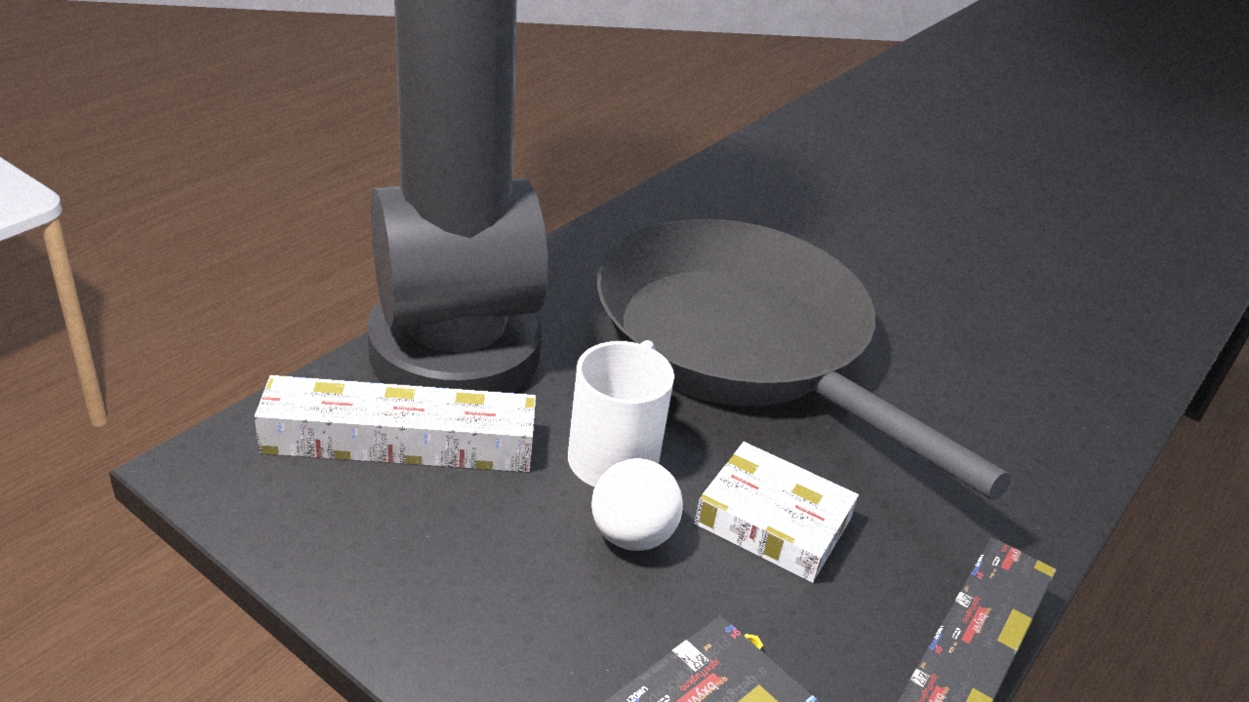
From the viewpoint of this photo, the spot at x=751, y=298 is 101.0 centimeters away.
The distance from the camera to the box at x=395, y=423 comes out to 77.9 centimeters.
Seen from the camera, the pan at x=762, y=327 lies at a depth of 97.7 centimeters.
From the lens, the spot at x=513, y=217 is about 80.7 centimeters away.
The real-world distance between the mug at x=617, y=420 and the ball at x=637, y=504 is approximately 6.7 centimeters.
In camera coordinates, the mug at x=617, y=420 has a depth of 76.0 centimeters.
